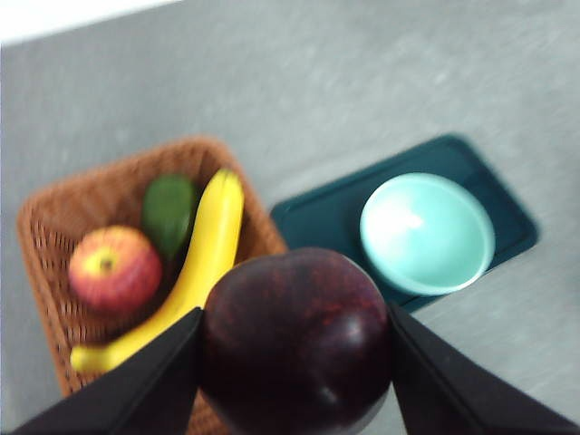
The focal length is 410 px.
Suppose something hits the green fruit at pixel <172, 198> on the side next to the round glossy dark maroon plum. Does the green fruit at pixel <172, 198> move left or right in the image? left
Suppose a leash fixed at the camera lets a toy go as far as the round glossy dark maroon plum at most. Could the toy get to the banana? no
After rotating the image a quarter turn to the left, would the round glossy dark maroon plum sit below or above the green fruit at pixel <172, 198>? above
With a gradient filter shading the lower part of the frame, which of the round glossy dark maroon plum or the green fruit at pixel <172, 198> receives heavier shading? the round glossy dark maroon plum
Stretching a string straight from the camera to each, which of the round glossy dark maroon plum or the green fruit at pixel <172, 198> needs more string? the green fruit
